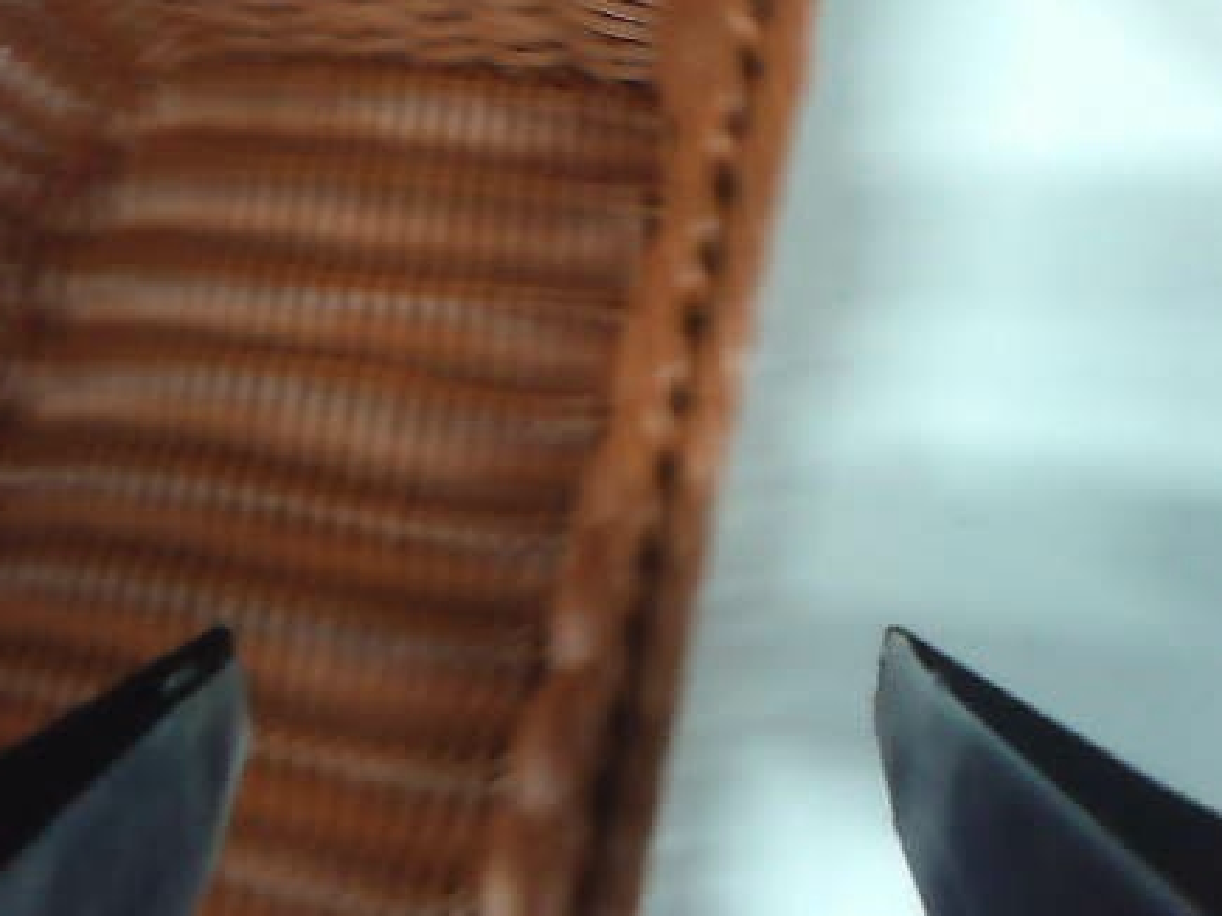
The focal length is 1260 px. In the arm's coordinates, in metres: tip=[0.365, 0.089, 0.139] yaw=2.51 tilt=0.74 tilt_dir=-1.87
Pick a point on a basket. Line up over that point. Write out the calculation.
Basket: at (254, 217)
Going straight down, the gripper lands at: (743, 777)
Gap right in the image ≈ -0.101 m
Gap up in the image ≈ 0.117 m
Image right, in the arm's axes = (cos(yaw), sin(yaw)) = (cos(2.51), sin(2.51)) = (-0.807, 0.590)
Image up, in the arm's axes = (-sin(yaw), cos(yaw)) = (-0.590, -0.807)
Move = gap right × image right + gap up × image up = -0.101 × (-0.807, 0.590) + 0.117 × (-0.590, -0.807) = (0.012, -0.154) m
New position = tip + move = (0.365, 0.089) + (0.012, -0.154) = (0.377, -0.065) m
Length of the move = √(0.012² + (-0.154)²) = 0.154 m
Already lined up (within 0.02 m)? 0.154 ≥ 0.02, so no
